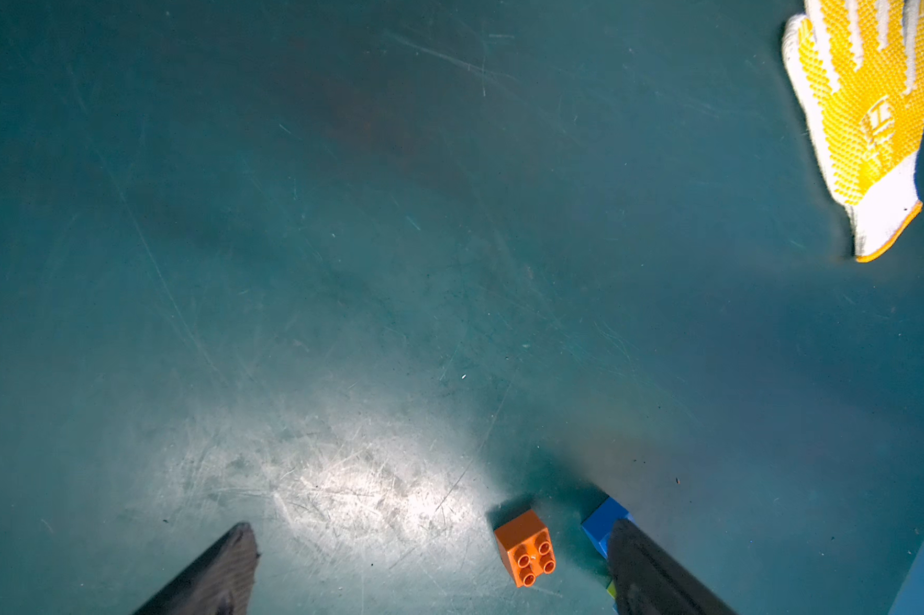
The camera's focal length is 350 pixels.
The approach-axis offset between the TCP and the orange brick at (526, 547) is 8.1 centimeters.
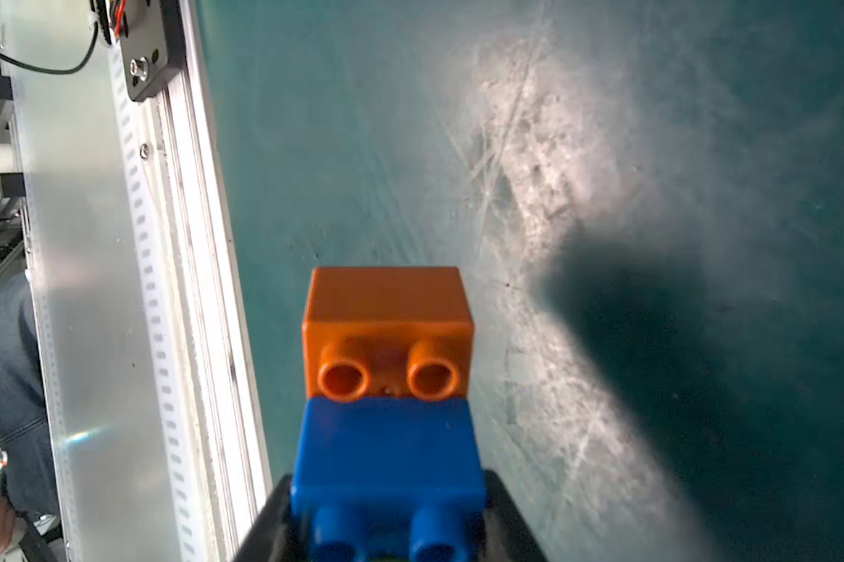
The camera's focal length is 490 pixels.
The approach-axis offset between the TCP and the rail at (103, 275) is 29.0 centimeters.
